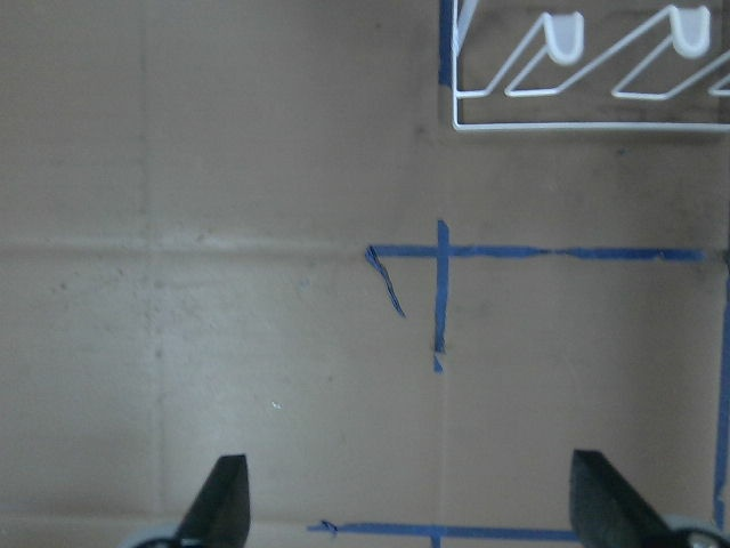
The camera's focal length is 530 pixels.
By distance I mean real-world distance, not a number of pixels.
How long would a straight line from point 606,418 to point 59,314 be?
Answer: 18.9 inches
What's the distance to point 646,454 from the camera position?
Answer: 17.7 inches
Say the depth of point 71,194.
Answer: 18.0 inches
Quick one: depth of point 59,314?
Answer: 18.3 inches
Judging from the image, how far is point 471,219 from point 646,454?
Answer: 9.8 inches
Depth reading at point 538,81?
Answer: 17.0 inches
